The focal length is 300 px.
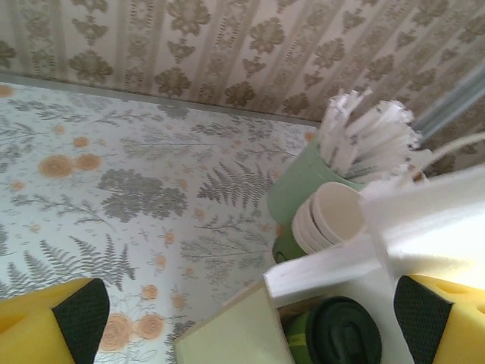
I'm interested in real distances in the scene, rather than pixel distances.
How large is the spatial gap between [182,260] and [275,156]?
28.9 cm

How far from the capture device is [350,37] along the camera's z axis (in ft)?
1.846

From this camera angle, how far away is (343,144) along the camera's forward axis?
35.5cm

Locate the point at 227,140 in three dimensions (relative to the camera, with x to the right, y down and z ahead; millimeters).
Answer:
(-35, -82, 573)

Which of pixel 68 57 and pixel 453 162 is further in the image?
pixel 453 162

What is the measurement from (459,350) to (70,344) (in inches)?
3.78

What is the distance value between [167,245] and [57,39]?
0.369 m

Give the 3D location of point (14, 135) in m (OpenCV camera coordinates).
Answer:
(-0.329, -0.066, 0.416)

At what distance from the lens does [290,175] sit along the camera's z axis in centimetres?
46.1

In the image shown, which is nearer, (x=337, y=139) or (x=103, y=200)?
(x=337, y=139)

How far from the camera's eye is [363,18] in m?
0.534

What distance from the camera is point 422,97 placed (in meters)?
0.757

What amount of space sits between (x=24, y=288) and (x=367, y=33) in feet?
2.211

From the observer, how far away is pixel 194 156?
0.519 meters

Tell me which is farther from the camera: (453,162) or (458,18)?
(453,162)

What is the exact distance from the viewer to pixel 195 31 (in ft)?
1.626

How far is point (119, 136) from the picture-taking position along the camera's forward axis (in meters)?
0.483
